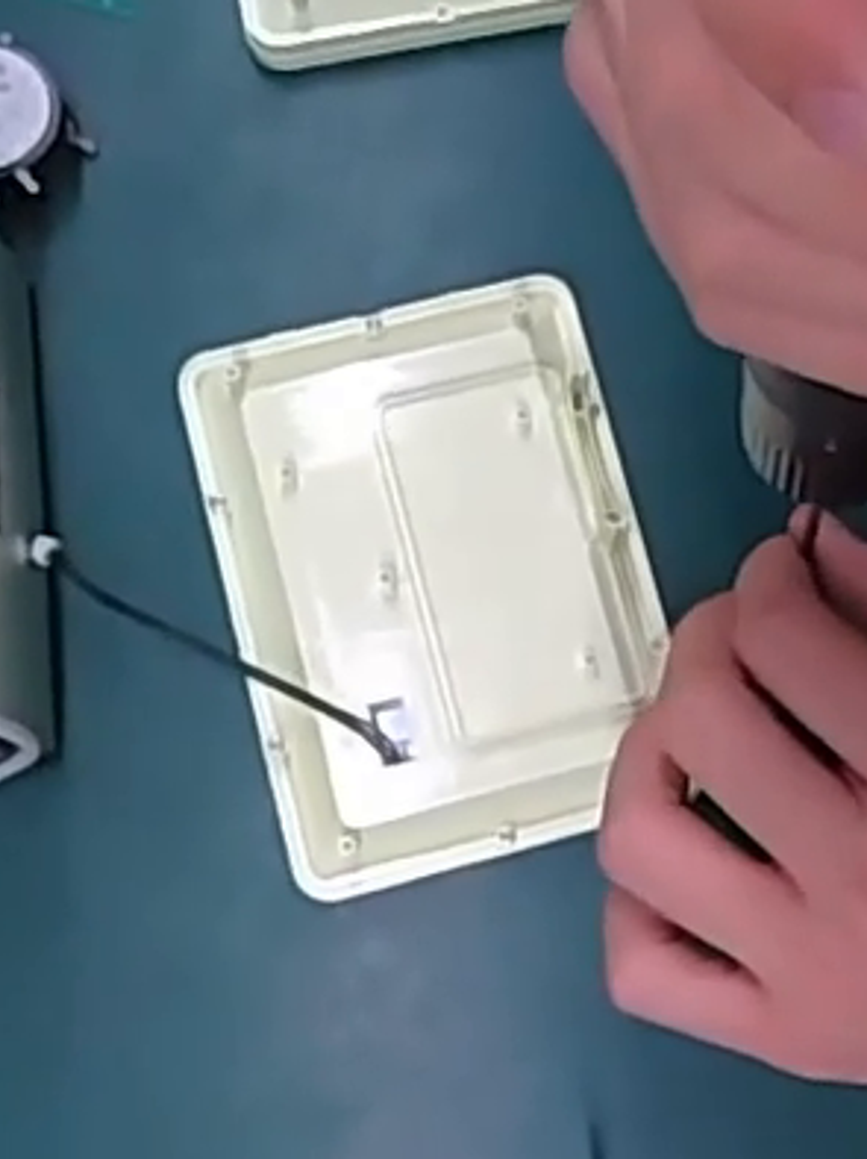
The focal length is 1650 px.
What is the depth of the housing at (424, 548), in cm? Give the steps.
Endpoints: (372, 312), (506, 856)
True size: about 13.4 cm
Size in the image = sqrt((506 - 372)^2 + (856 - 312)^2) = 560 px
Depth = focal length * true size / size in the image = 1650 * 13.4 / 560 = 39.5 cm
